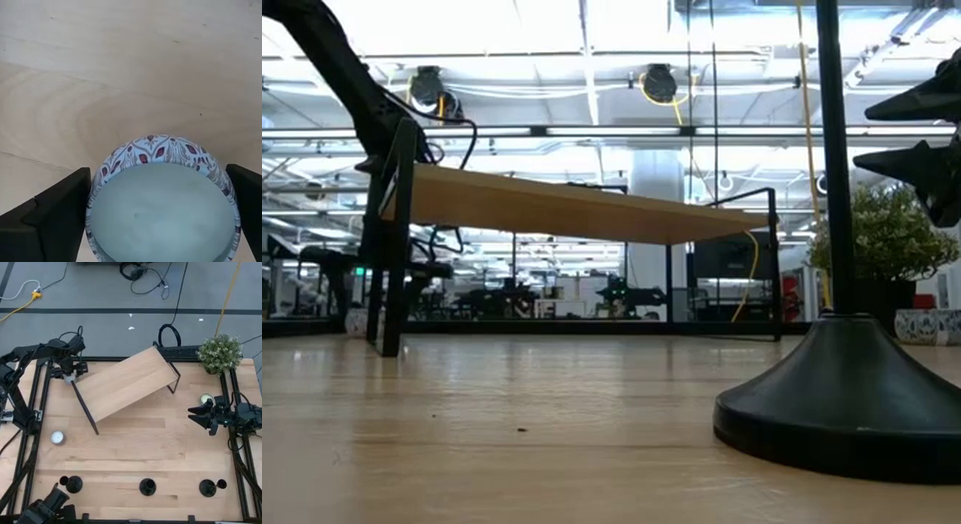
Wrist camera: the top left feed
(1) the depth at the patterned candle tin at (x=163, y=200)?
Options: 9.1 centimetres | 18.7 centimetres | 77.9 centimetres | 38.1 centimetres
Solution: 9.1 centimetres
